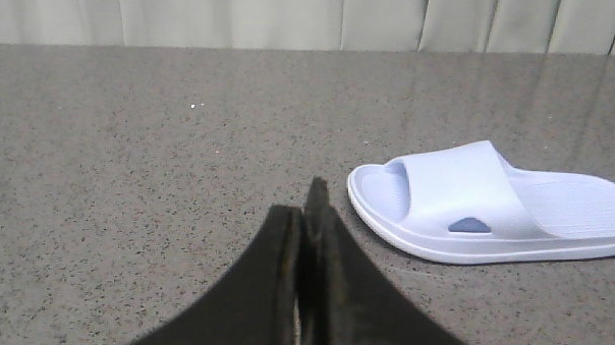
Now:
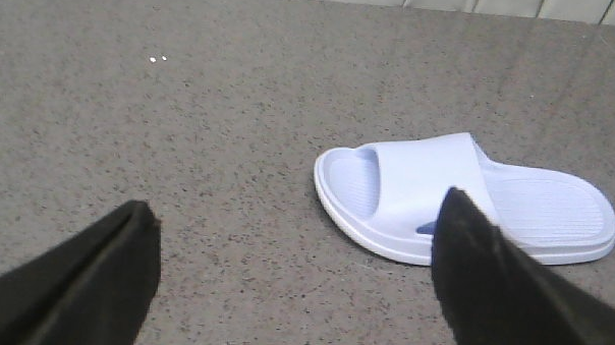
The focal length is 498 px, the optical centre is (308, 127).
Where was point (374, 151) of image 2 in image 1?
[401, 163]
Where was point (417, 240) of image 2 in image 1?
[451, 238]
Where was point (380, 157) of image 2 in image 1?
[407, 167]
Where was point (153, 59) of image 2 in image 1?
[193, 106]
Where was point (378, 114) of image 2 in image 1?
[403, 139]
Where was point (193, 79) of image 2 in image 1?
[230, 120]
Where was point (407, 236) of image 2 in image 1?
[441, 235]
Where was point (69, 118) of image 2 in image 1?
[122, 156]
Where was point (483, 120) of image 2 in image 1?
[504, 140]
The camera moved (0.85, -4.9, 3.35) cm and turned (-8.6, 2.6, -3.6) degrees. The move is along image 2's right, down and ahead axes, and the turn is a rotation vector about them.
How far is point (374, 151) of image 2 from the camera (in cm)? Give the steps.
In image 1: (401, 163)
Lens distortion: small
With the camera's turn undone = (401, 163) rotated by (8.6, -2.6, 3.6) degrees = (378, 93)
Parallax in y = 93 − 151 = -58 px
Pixels from centre = 93 − 127 = -34 px
Depth = (focal length × move down − pixels from centre × move ahead) ÷ parallax = (498 × (-4.9) − (-34) × 3.35) ÷ (-58) = (-2440.2 − (-113.9)) ÷ (-58) = -2326.3 ÷ (-58) = 40.1 cm
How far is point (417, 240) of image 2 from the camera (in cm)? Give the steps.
In image 1: (451, 238)
Lens distortion: small
With the camera's turn undone = (451, 238) rotated by (8.6, -2.6, 3.6) degrees = (419, 168)
Parallax in y = 168 − 240 = -72 px
Pixels from centre = 168 − 127 = 41 px
Depth = (focal length × move down − pixels from centre × move ahead) ÷ parallax = (498 × (-4.9) − 41 × 3.35) ÷ (-72) = (-2440.2 − 137.35) ÷ (-72) = -2577.55 ÷ (-72) = 35.8 cm
